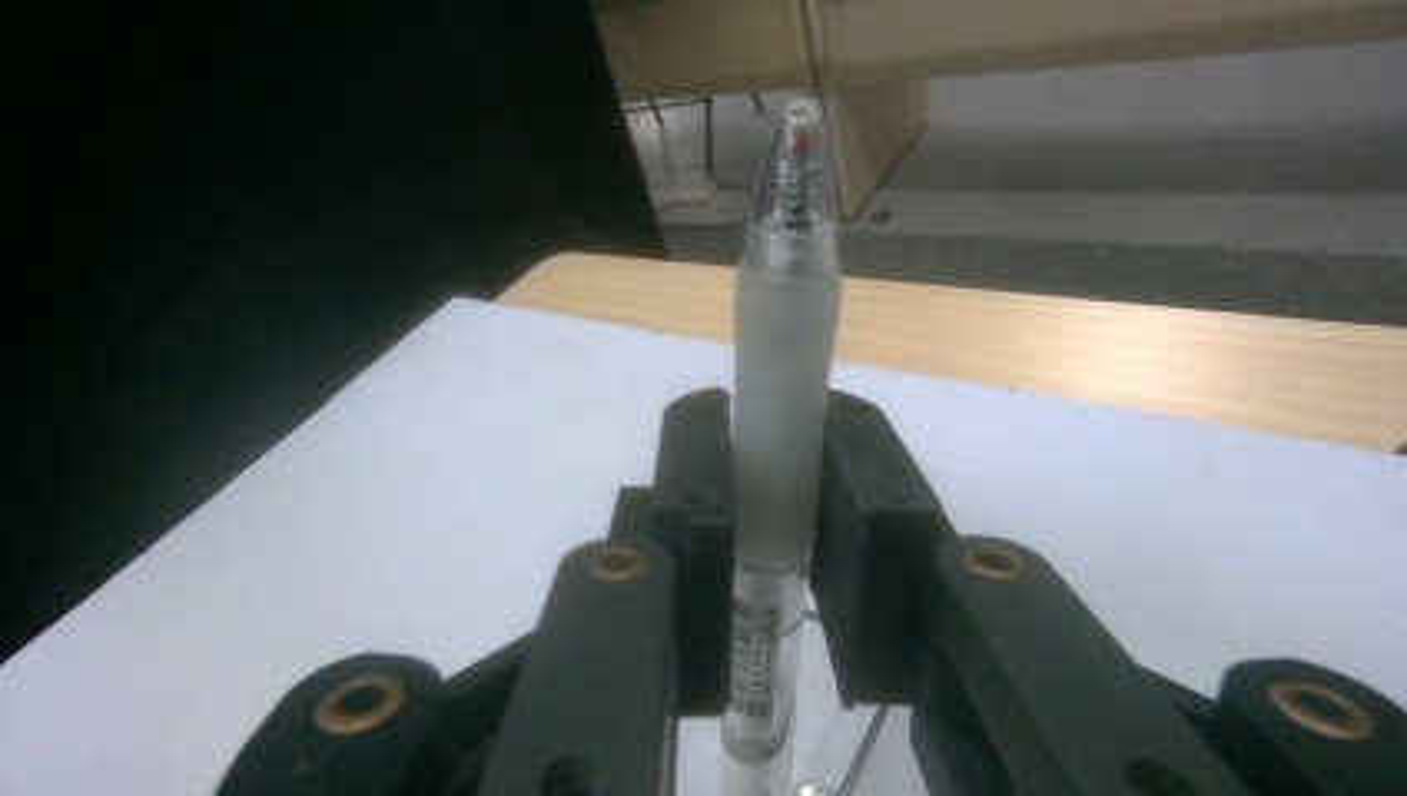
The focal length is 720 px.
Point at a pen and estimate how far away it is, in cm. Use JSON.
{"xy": [788, 273], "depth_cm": 7.7}
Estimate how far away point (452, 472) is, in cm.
37.7
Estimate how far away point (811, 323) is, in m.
0.080
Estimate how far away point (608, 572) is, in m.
0.069
